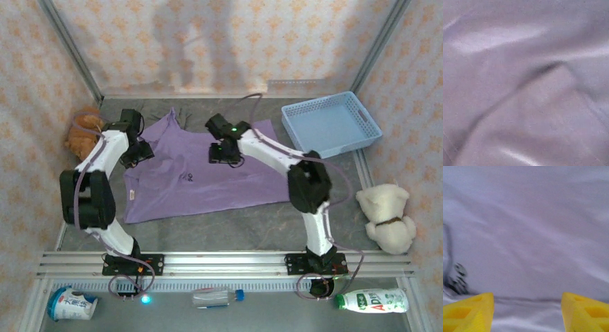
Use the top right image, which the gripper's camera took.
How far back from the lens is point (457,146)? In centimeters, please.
17
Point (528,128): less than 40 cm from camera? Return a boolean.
True
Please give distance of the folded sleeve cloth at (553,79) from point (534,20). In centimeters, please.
3
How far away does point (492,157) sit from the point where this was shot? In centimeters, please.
17
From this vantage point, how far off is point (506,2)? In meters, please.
0.16
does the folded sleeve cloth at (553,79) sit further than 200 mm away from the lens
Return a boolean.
False
